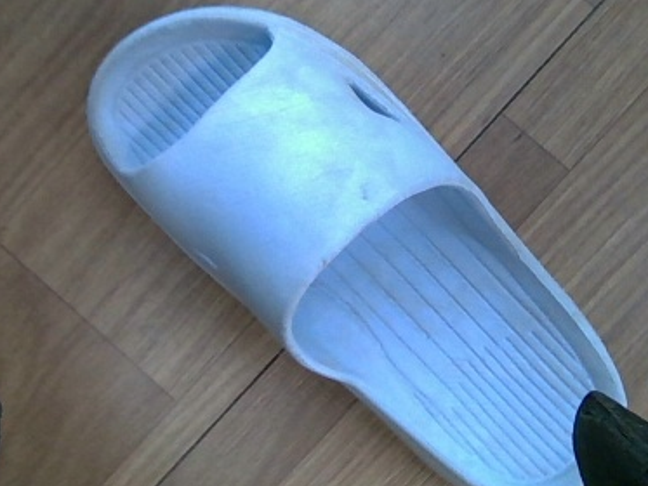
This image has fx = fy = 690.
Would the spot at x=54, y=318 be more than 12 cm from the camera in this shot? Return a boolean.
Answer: True
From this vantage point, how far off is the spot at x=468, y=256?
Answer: 27.0 cm.
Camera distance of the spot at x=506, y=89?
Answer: 28.6 cm.
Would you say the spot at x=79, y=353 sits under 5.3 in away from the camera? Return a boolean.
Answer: False
